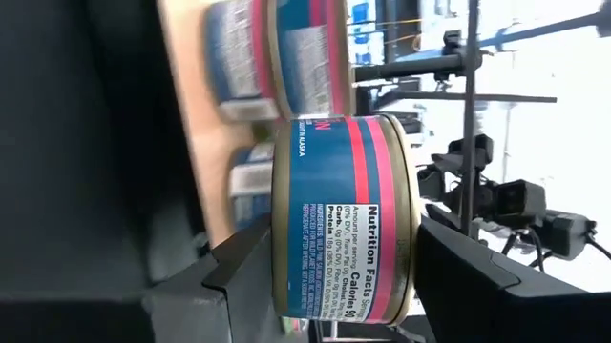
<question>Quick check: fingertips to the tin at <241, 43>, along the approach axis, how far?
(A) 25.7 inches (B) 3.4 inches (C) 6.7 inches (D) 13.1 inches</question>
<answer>(B) 3.4 inches</answer>
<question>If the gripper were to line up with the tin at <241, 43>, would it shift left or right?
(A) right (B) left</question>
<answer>(B) left</answer>
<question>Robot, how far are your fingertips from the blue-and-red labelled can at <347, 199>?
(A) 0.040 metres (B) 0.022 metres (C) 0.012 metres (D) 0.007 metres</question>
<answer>(B) 0.022 metres</answer>
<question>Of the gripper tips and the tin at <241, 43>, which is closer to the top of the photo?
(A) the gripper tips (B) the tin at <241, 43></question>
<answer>(B) the tin at <241, 43></answer>
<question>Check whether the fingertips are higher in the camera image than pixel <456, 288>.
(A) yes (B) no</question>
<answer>(A) yes</answer>
